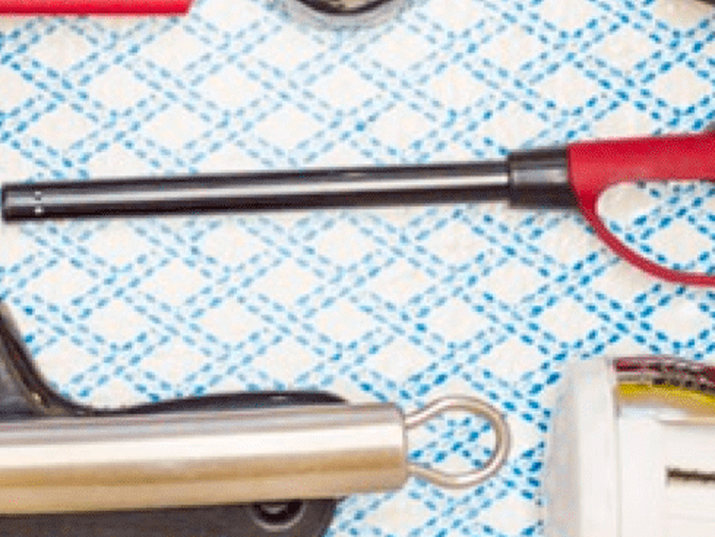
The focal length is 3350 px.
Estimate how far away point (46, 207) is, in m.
0.836
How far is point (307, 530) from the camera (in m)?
0.827
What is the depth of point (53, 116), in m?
0.847
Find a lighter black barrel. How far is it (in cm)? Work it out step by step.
Position in the image: (299, 189)
Edge pixels: (5, 202), (569, 176)
Apparent size = √((569 − 5)² + (202 − 176)²) = 565 px
Physical size ≈ 14.0 cm
Depth = focal length × physical size ÷ apparent size = 3350 × 14.0 ÷ 565 = 83.0 cm
